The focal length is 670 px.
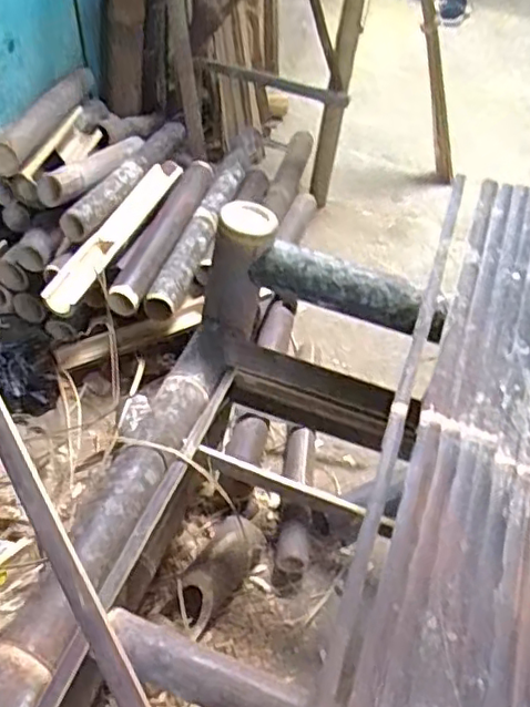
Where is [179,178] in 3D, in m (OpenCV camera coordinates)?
(-0.191, -0.371, 1.475)

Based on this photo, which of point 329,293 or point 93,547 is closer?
point 93,547

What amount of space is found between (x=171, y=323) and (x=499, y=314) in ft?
2.106

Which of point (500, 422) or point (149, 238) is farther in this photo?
point (149, 238)

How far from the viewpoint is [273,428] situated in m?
1.260

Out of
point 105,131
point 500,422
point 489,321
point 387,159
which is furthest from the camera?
point 387,159

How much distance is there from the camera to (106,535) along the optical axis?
0.702 meters

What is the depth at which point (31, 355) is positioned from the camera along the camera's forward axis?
4.418 feet

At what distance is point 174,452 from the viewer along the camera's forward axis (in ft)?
2.639

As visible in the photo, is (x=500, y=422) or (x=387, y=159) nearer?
(x=500, y=422)

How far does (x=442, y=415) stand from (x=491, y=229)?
1.105 ft

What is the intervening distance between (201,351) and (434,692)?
55.1 cm

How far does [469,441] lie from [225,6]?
1.283 meters

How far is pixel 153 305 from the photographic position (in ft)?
4.199

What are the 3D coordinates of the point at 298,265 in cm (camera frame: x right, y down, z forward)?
(4.0, -11.2, 90.9)

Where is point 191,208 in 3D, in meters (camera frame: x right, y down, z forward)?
(-0.161, -0.300, 1.443)

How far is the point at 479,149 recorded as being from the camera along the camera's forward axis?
7.279ft

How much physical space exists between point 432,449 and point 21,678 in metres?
0.474

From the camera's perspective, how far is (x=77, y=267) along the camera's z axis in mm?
1266

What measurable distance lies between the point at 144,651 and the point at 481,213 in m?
0.738

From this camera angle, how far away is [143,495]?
757 millimetres

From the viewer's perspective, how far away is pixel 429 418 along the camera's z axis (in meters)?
0.758

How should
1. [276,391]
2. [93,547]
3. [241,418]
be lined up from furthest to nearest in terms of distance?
[241,418] → [276,391] → [93,547]
